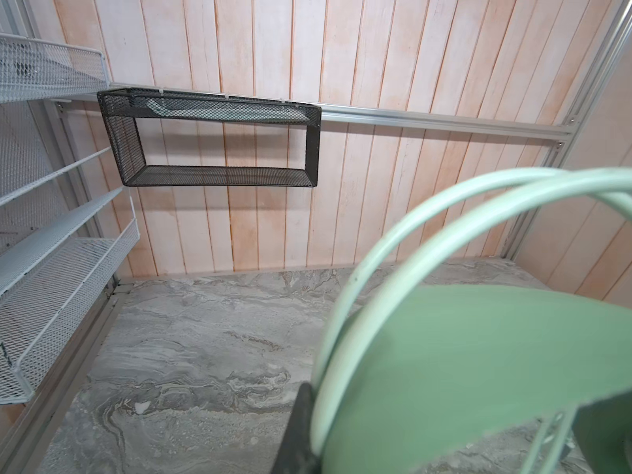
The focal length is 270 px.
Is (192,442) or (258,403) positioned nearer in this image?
(192,442)

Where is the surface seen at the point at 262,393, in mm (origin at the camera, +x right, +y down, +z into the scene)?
(-88, 241, 432)

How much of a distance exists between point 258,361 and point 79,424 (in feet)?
0.849

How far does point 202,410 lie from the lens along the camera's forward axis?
0.403m

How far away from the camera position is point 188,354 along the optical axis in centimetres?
48.3

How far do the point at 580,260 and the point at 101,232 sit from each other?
4.028ft

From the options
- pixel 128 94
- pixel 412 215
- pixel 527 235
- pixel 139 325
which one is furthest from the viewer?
pixel 527 235

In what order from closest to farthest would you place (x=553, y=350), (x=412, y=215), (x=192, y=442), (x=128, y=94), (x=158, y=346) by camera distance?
(x=553, y=350)
(x=412, y=215)
(x=192, y=442)
(x=128, y=94)
(x=158, y=346)

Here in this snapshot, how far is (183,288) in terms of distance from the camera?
2.055ft

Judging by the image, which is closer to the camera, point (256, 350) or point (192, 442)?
point (192, 442)

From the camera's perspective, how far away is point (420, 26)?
57.9 centimetres

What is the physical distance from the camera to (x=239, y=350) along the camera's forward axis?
498mm

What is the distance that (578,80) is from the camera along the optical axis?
0.695 meters

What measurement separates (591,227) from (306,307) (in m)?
0.788

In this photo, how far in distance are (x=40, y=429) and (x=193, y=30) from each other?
2.121 ft

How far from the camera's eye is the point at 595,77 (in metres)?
0.676

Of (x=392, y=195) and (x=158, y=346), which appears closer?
(x=158, y=346)

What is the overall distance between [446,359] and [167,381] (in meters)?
0.506

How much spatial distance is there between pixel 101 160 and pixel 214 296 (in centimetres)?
34.7

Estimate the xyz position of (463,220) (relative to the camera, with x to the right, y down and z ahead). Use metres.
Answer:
(0.035, -0.004, 0.063)

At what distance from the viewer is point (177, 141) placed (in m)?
0.571

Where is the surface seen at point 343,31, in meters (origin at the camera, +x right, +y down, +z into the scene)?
(0.056, -0.391, 0.553)

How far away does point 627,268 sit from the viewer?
63.9 centimetres
